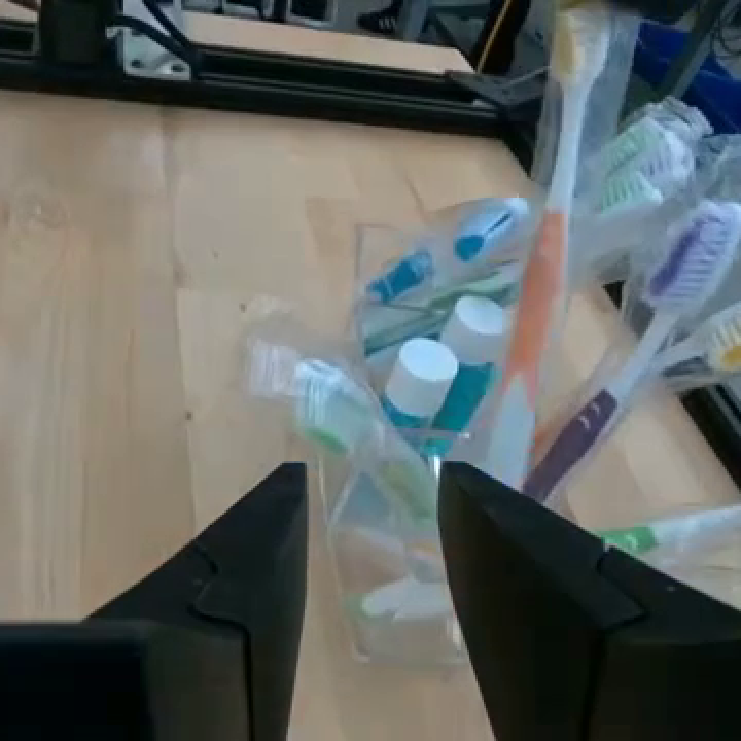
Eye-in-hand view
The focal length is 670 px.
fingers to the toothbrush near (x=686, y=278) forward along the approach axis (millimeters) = 88
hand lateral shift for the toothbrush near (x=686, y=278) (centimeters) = right: 10
